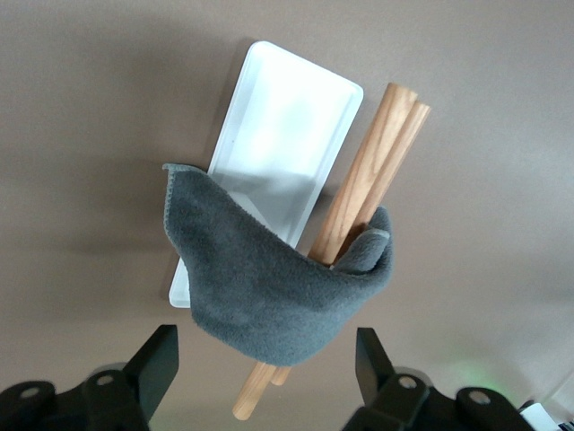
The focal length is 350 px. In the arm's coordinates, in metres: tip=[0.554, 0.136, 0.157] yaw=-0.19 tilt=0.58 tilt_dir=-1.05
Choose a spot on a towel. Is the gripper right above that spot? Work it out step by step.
Towel: at (272, 303)
Spot straight below the gripper: (240, 292)
Offset right in the picture ≈ 0.013 m
Offset up in the picture ≈ 0.000 m
Picture right, in the arm's axes = (cos(yaw), sin(yaw)) = (cos(-0.19), sin(-0.19)) = (0.982, -0.189)
Picture up, in the arm's axes = (-sin(yaw), cos(yaw)) = (0.189, 0.982)
Move = offset right · picture right + offset up · picture up = 0.013 · (0.982, -0.189) + 0.000 · (0.189, 0.982) = (0.013, -0.002) m
Target = tip + move = (0.554, 0.136) + (0.013, -0.002) = (0.567, 0.134) m
Length of the move = √(0.013² + (-0.002)²) = 0.013 m
Lined up (within 0.02 m)? 0.013 < 0.02, so yes
